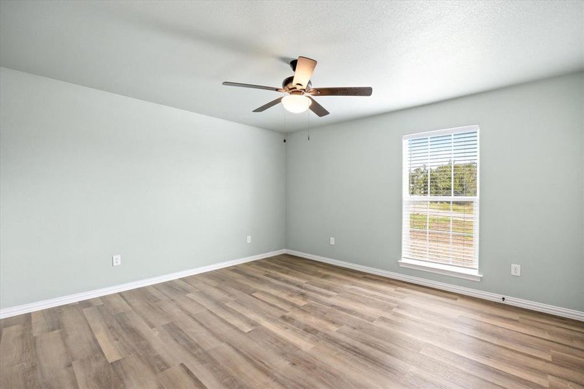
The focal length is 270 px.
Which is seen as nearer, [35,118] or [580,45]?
[580,45]

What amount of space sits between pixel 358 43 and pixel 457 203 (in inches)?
96.3

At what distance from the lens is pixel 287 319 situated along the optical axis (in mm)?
2668

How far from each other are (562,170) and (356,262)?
2744mm

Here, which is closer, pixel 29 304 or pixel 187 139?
pixel 29 304

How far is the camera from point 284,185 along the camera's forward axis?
18.3ft

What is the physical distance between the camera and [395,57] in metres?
2.40

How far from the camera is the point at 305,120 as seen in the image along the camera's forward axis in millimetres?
4496

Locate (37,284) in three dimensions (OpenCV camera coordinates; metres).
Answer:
(-2.69, 0.95, 2.86)

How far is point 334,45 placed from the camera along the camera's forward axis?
2207mm

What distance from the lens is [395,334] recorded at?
2.37 m

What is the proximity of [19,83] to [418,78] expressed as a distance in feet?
13.5

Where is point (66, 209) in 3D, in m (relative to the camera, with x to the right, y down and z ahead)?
(-2.54, 0.16, 3.04)

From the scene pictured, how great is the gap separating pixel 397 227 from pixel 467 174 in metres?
1.15

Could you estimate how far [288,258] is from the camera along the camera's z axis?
5.11 m

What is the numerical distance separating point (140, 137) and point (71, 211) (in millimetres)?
1187

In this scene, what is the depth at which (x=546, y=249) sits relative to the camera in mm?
2834

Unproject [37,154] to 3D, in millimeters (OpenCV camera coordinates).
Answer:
(-2701, -424, 2867)

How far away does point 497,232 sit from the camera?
312 centimetres

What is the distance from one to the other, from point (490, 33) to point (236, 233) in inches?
162

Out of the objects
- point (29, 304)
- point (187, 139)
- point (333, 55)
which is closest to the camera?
point (333, 55)

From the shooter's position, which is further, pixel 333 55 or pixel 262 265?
pixel 262 265

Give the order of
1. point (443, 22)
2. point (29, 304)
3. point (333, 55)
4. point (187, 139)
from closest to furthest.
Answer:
point (443, 22) < point (333, 55) < point (29, 304) < point (187, 139)
